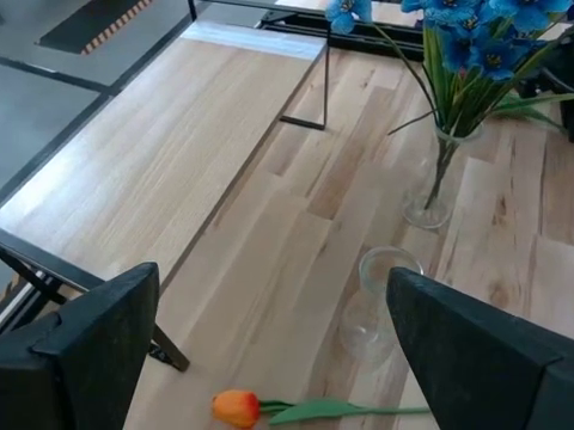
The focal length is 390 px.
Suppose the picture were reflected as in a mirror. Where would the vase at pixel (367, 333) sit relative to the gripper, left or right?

left

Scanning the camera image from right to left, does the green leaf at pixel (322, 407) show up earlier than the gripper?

yes

